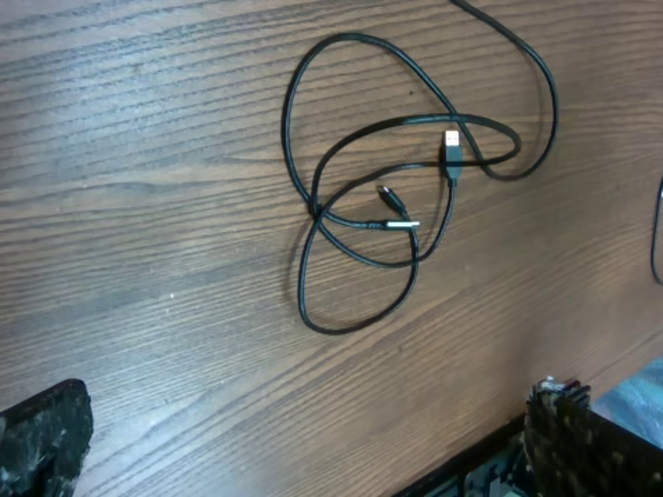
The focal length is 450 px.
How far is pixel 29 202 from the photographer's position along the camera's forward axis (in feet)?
0.789

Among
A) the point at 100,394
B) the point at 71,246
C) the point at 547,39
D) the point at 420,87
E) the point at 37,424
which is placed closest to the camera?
the point at 37,424

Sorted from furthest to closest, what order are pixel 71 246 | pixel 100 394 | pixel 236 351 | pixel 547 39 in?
pixel 547 39 → pixel 236 351 → pixel 100 394 → pixel 71 246

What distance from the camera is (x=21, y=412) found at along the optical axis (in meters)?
0.073

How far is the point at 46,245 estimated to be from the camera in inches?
9.81

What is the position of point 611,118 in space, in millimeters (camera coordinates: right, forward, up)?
(320, 523, 150)

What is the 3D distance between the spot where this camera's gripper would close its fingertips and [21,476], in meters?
0.053

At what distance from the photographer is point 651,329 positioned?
71.5cm

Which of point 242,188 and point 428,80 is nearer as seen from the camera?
point 242,188

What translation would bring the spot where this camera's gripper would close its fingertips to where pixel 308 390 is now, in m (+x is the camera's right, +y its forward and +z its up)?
(-0.015, 0.281, -0.085)

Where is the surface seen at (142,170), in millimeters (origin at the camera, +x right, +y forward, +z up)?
(-115, 268, 47)

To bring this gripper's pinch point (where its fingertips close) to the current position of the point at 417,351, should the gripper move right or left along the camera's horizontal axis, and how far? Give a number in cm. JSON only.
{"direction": "right", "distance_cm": 8.8}

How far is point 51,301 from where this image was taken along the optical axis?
0.845 feet

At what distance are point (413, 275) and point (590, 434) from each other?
0.332 m

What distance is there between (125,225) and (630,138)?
579 mm

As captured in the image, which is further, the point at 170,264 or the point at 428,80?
the point at 428,80

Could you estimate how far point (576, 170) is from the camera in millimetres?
510

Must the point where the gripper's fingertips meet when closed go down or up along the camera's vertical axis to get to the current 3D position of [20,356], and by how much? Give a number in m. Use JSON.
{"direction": "down", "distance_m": 0.030}

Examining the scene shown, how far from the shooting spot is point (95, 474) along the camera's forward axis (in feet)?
0.968

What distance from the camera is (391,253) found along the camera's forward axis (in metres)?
0.391

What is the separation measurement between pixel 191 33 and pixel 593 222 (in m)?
0.503

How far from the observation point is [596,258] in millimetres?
577

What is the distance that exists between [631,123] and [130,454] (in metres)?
0.629

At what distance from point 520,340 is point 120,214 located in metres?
0.452

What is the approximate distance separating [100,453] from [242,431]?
103 millimetres

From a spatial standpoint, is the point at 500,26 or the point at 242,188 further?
the point at 500,26

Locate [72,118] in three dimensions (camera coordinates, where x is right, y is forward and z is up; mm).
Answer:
(-144, 243, 72)
